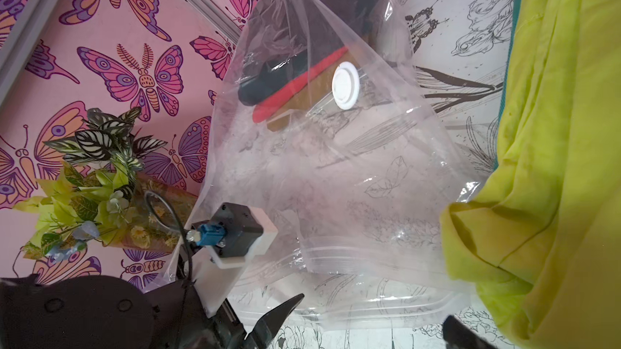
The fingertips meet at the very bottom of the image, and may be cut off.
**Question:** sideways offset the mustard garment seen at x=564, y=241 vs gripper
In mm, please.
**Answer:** Looks like 125 millimetres to the right.

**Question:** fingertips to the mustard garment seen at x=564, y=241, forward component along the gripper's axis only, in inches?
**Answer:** Around 1.9 inches to go.

